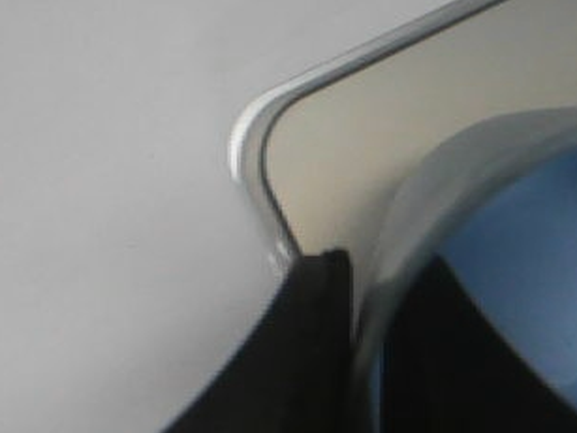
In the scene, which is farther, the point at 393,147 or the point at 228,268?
the point at 228,268

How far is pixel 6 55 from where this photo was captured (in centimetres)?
29.1

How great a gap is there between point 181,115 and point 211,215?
3.3 centimetres

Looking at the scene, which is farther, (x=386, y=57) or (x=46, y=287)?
(x=46, y=287)

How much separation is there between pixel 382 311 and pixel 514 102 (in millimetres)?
160

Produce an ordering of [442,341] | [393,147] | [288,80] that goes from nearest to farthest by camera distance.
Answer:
[442,341] → [393,147] → [288,80]

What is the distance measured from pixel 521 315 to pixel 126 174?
0.141m

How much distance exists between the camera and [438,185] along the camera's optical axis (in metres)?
0.206

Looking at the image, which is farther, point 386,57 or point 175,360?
point 175,360

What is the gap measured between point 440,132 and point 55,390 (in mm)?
134

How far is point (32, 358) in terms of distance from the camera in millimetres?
284

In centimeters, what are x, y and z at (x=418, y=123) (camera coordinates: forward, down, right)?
(25.2, -2.6, 3.6)

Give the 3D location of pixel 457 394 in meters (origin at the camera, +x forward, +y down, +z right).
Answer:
(0.085, 0.016, 0.015)

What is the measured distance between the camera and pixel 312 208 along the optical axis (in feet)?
0.825

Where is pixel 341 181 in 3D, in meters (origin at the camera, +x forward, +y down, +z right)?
(0.252, -0.009, 0.014)

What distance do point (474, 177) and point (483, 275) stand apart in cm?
2.0

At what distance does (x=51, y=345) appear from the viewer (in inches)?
11.18

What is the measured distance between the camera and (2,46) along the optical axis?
0.957 feet

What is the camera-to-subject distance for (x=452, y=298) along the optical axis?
10.7cm

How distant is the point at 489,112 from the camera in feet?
0.829

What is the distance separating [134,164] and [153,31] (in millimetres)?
43

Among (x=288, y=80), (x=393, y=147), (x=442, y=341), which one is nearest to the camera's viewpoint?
(x=442, y=341)

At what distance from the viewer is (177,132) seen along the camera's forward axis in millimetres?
290
